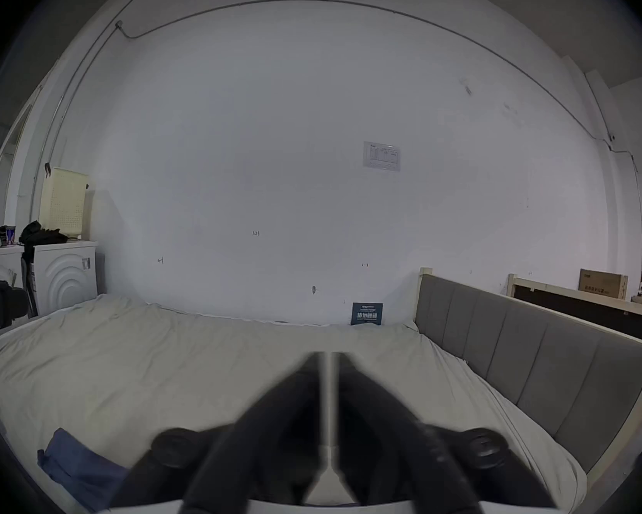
Estimate depth: the spot at (x=431, y=153). (in centimeters) No need to be exact. Number only. 116
Could you estimate how far the spot at (x=228, y=206) is from the camera (centimeters)? No need to be exact. Number only. 114
I'm trying to tell which is farther from the camera, the spot at (x=349, y=310) or the spot at (x=358, y=360). spot at (x=349, y=310)
What's the distance to the spot at (x=516, y=177) from the camera position (centimeters)? No need to be exact. Number only. 118
Give me the depth of the spot at (x=517, y=240). (in centimeters) No need to be exact. Number only. 121
If you stretched a string from the spot at (x=516, y=177) straight to the spot at (x=456, y=406), how long would it be (centimeters)? No need to be exact. Number only. 173
